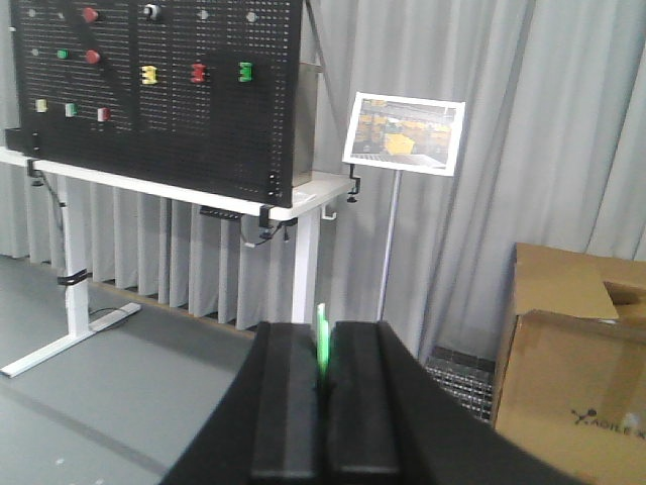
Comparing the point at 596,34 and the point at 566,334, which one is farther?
the point at 596,34

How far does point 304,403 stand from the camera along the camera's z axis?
88 millimetres

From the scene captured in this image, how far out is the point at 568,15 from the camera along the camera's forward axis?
4.988 ft

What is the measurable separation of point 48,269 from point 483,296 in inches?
88.19

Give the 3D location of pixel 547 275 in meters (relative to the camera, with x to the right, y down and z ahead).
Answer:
(0.647, 0.139, 1.447)

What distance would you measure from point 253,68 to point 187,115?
0.782 feet

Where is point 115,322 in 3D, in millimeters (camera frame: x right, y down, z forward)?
(-922, 425, 2232)

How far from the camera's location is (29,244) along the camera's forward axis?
8.946ft

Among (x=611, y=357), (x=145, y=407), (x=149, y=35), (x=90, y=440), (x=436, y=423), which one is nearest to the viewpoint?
(x=436, y=423)

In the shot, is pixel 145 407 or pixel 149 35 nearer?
pixel 149 35

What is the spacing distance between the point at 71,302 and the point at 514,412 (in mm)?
1690

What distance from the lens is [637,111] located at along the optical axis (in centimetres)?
152.0

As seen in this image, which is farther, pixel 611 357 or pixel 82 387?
pixel 82 387

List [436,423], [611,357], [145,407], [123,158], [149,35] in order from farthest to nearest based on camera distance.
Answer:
[145,407] → [123,158] → [149,35] → [611,357] → [436,423]

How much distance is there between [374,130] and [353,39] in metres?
0.580

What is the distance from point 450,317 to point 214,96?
3.993 feet

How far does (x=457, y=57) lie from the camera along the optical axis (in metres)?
1.610

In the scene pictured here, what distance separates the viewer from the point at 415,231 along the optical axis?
1.817 metres

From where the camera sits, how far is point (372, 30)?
171.4 cm

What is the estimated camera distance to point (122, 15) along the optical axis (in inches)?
52.20

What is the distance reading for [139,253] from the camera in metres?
2.406

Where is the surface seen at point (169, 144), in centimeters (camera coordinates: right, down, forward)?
(-42.0, -22.5, 136.7)

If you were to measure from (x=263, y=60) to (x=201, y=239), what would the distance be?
3.888 ft
